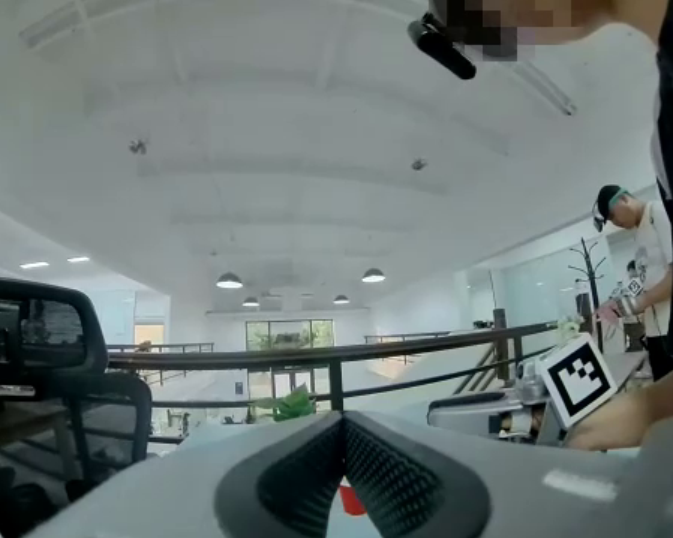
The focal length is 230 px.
Question: What's the distance to the spot at pixel x=165, y=201 from the camera position (cm)? Round it. Spell it out.
Answer: Three hundred seventy-six centimetres.

Question: I need to know which is nearer the camera, the spot at pixel x=468, y=201 or the spot at pixel x=252, y=153.
Answer: The spot at pixel x=252, y=153.

Question: What is the true 3D distance from the spot at pixel x=165, y=201 to the spot at pixel x=468, y=201 (cm)? Round it. Spell it out.
Answer: Five hundred sixty-nine centimetres.

Question: Distance, the spot at pixel x=288, y=180 to the spot at pixel x=507, y=369 (cm)? Round it. Spell it out.
Answer: Four hundred eighty centimetres.

Question: I want to know how far the spot at pixel x=288, y=180 is from the camera. Give it in cm. Round it. Spell it out.
Answer: Three hundred eighty-three centimetres.

